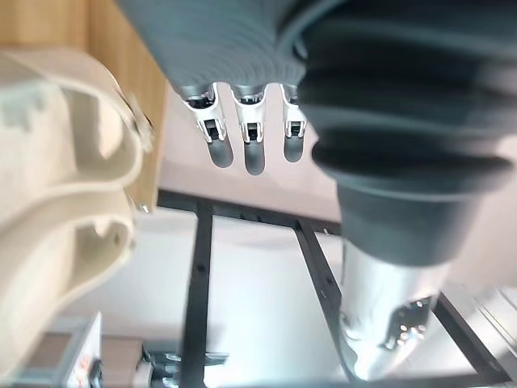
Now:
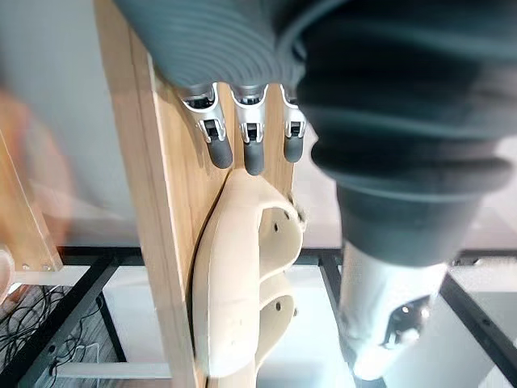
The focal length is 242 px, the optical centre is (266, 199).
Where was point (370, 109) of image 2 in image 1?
on the gripper
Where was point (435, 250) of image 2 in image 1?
on the gripper
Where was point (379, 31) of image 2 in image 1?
on the gripper
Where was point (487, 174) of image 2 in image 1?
on the gripper
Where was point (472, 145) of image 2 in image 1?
on the gripper
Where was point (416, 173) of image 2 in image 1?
on the gripper
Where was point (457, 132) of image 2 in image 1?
on the gripper
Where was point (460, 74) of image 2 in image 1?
on the gripper
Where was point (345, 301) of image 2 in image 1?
on the gripper
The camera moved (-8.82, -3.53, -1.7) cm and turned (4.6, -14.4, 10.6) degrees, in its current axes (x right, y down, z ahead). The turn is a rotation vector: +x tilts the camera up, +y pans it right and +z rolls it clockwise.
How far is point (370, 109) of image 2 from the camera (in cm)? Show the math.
Same point in image 1: it moves with the camera, so can't triangulate
Estimated depth ≈ 4.9 cm
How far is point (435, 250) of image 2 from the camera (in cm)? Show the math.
Same point in image 1: it moves with the camera, so can't triangulate
Estimated depth ≈ 5.6 cm
